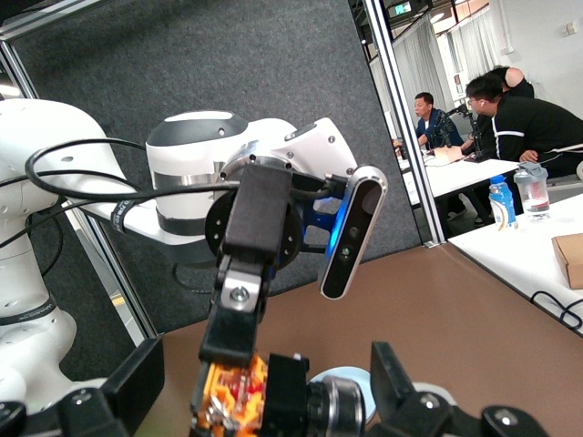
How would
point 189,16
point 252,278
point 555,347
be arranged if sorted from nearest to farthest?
1. point 252,278
2. point 555,347
3. point 189,16

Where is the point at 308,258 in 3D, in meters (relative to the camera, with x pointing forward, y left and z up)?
(1.371, -0.056, -0.147)

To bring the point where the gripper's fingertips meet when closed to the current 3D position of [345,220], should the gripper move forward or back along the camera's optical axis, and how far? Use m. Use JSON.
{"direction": "forward", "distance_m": 0.116}

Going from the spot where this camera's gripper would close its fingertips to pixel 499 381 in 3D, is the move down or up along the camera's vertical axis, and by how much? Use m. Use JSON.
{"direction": "down", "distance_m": 0.242}

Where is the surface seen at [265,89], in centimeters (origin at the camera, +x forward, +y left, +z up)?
(124.1, 10.0, 46.1)

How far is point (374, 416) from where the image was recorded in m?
0.673

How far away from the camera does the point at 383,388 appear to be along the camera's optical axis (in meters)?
0.127

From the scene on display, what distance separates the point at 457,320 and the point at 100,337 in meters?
1.172

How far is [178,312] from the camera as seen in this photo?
55.73 inches

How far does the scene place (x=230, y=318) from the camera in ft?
0.598

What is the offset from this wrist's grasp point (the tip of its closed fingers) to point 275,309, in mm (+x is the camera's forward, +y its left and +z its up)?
(1095, 54, -258)

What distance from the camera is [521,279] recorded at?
91.9 cm

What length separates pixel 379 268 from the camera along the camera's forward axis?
128.0 cm

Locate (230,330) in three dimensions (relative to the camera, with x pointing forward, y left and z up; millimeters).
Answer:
(179, 32, -56)

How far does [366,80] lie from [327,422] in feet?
4.055

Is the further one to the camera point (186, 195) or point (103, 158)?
point (103, 158)

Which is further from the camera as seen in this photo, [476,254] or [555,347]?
[476,254]

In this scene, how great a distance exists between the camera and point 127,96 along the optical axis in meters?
1.237

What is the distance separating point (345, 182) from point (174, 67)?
3.797 feet

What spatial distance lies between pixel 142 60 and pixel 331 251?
1.222 m

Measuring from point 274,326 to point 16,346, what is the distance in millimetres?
694

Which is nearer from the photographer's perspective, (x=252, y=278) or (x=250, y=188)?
(x=252, y=278)

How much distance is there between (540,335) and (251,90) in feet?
3.576

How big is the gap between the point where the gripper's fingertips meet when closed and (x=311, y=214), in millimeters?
159

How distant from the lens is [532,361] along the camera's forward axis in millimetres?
669

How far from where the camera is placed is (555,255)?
3.155 feet

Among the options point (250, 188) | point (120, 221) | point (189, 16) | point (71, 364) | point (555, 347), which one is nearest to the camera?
point (250, 188)
